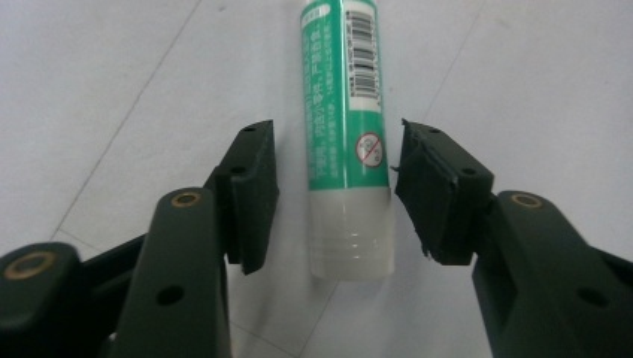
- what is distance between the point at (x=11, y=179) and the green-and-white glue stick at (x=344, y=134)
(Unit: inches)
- About 4.5 in.
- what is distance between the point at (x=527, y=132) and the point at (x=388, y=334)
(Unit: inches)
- About 3.6 in.
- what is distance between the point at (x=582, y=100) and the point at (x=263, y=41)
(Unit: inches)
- About 4.8 in.
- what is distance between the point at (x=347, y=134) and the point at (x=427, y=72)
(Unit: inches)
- About 2.0 in.
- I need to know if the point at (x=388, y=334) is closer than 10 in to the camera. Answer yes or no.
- Yes.
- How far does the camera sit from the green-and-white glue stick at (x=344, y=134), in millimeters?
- About 91 mm.
